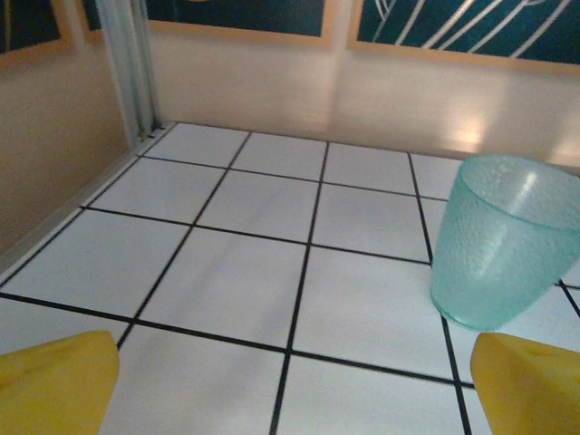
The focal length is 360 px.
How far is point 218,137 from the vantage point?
44.6cm

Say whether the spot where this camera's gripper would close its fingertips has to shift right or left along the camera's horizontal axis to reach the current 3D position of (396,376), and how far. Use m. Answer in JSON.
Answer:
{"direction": "right", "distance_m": 0.061}

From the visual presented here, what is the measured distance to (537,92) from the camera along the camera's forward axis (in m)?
0.413

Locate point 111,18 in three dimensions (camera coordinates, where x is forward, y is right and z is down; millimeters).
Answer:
(396, -198, -224)

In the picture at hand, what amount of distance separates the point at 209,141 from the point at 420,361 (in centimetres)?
33.4

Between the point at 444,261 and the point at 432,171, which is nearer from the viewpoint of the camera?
the point at 444,261

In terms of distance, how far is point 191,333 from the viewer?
224mm

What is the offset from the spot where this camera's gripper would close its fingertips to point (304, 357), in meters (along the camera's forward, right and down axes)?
(0.120, 0.008, 0.048)

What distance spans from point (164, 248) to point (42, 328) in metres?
0.094

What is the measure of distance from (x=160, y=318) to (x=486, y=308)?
0.204 metres

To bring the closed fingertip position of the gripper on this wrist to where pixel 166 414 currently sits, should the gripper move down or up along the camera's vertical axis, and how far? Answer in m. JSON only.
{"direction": "down", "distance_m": 0.066}

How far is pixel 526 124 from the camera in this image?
1.421 ft

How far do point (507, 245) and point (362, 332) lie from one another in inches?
3.93

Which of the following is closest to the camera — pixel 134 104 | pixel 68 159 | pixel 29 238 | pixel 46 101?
pixel 29 238

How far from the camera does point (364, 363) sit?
0.699 ft

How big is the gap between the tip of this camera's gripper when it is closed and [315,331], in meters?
0.141

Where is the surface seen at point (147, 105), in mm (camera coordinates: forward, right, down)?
(473, -187, -151)

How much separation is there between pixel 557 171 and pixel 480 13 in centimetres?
25.6

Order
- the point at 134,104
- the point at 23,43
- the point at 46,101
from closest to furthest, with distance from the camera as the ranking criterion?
the point at 23,43, the point at 46,101, the point at 134,104

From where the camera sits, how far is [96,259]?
0.267 m

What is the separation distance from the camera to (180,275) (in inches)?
10.24

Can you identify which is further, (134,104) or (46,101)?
(134,104)

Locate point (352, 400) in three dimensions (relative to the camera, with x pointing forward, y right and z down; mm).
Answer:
(195, 35, 99)

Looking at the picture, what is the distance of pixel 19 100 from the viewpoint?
30.8 cm

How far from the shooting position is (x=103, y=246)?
280mm

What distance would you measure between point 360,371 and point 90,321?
0.170 metres

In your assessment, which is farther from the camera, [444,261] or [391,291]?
[391,291]
